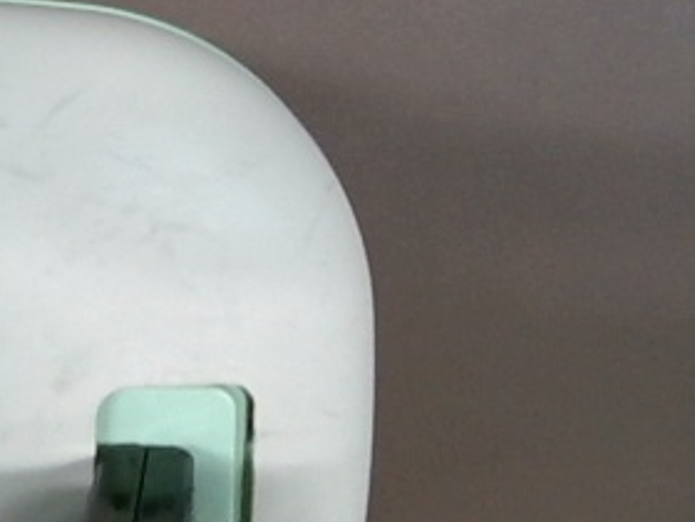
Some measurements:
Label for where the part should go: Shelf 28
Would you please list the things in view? In view are a white panel with a rounded corner, a pale green piece with a dark part in front of it, and a plain brownish background.
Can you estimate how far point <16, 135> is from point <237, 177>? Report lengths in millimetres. 35 millimeters
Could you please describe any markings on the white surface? It has faint grey scuffs and smudges on it.
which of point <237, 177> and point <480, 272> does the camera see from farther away Point <480, 272>
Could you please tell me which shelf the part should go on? The part should go on shelf 28.
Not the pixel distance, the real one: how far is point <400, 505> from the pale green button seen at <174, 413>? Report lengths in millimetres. 241 millimeters
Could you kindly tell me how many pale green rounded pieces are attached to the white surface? There is one pale green rounded piece.
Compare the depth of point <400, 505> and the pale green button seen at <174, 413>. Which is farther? Point <400, 505>
